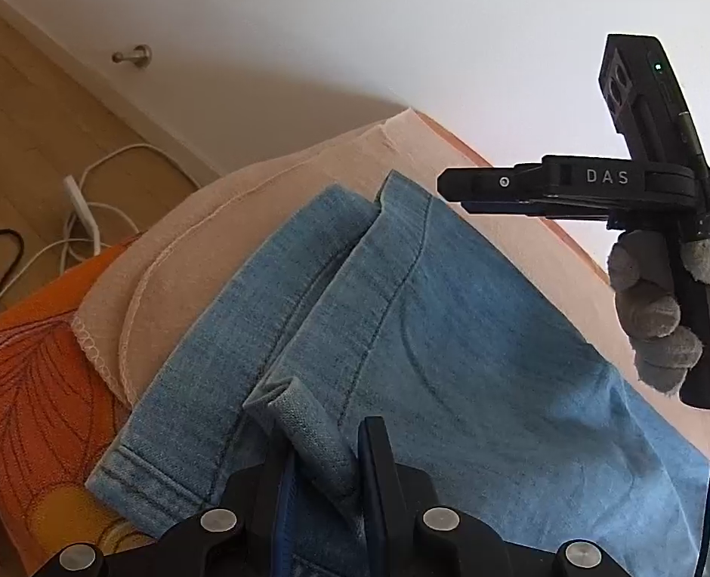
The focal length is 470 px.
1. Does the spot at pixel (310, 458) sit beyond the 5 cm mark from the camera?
Yep.
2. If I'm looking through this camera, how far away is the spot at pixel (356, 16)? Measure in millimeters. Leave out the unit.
552
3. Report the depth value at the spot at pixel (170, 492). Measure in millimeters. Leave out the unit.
97
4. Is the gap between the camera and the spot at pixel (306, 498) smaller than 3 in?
Nope.
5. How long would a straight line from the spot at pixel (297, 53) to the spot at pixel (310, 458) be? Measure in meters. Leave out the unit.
0.630
